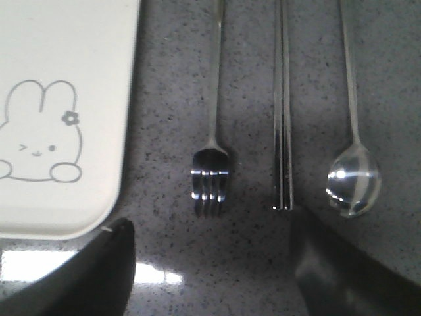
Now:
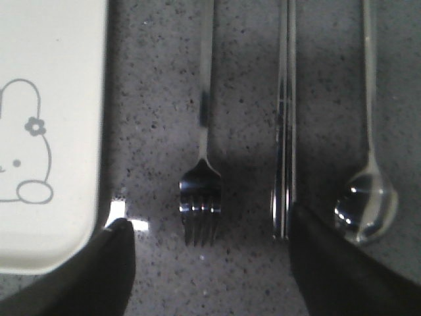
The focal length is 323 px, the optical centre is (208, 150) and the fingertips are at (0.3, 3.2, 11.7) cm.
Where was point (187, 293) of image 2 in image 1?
[197, 262]
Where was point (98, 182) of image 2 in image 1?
[121, 163]
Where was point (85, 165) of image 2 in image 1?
[110, 150]
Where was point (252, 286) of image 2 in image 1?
[256, 255]
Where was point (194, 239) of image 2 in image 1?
[203, 213]
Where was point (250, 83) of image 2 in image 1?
[252, 84]
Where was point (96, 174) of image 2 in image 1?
[120, 157]
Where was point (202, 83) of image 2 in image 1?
[211, 84]
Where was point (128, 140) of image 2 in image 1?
[148, 129]
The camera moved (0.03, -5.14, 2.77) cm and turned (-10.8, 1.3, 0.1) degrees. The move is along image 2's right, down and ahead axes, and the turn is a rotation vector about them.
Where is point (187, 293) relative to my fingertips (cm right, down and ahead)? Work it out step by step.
Same point in image 1: (197, 262)
Lens distortion: small
Without the rotation = (197, 262) rotated by (10.8, -1.3, -0.1) degrees = (190, 197)
Disparity in y = 197 - 293 = -96 px
Pixels from centre = 197 - 150 = 47 px
Depth = (focal length * move down - pixels from centre * move ahead) / disparity = (323 * (-5.14) - 47 * 2.77) / (-96) = (-1660.22 - 130.19) / (-96) = -1790.41 / (-96) = 18.7 cm
Right of the camera = (x - centre x) * depth / focal length = (187 - 208) * 18.7 / 323 = -1.2 cm
Down from the camera = (y - centre y) * depth / focal length = (293 - 150) * 18.7 / 323 = 8.3 cm
Offset = (right, down, depth) - fingertips = (-1.2, 8.3, 18.7) - (0.3, 3.2, 11.7) = (-1.5, 5.1, 7.0) cm
Between the fingers? no
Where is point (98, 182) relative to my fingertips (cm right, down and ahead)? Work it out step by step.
Same point in image 1: (121, 163)
Lens distortion: small
Without the rotation = (121, 163) rotated by (10.8, -1.3, -0.1) degrees = (112, 102)
Disparity in y = 102 - 182 = -80 px
Pixels from centre = 102 - 150 = -48 px
Depth = (focal length * move down - pixels from centre * move ahead) / disparity = (323 * (-5.14) - (-48) * 2.77) / (-80) = (-1660.22 - (-132.96)) / (-80) = -1527.26 / (-80) = 19.1 cm
Right of the camera = (x - centre x) * depth / focal length = (98 - 208) * 19.1 / 323 = -6.5 cm
Down from the camera = (y - centre y) * depth / focal length = (182 - 150) * 19.1 / 323 = 1.9 cm
Offset = (right, down, depth) - fingertips = (-6.5, 1.9, 19.1) - (0.3, 3.2, 11.7) = (-6.8, -1.3, 7.4) cm
Between the fingers? no
